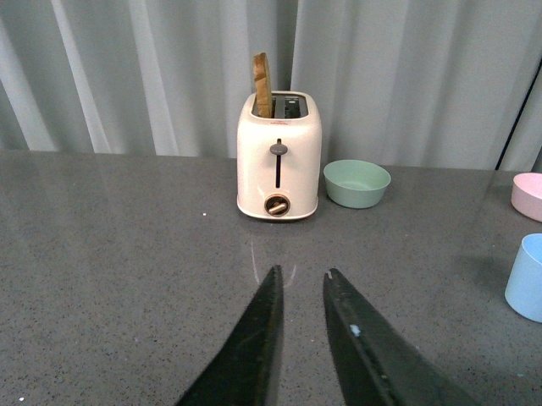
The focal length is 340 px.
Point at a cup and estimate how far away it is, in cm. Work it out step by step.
Pixel: (523, 288)
Opposite edges: (523, 238), (523, 315)
Size in pixels = 315 - 238 = 77 px
Real size ≈ 9.2 cm
Depth = focal length * real size / size in pixels = 340 * 9.2 / 77 = 40.6 cm
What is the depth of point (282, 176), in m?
0.50
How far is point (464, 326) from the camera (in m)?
0.38
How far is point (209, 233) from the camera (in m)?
0.53
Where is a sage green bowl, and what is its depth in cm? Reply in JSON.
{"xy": [352, 190], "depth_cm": 56.4}
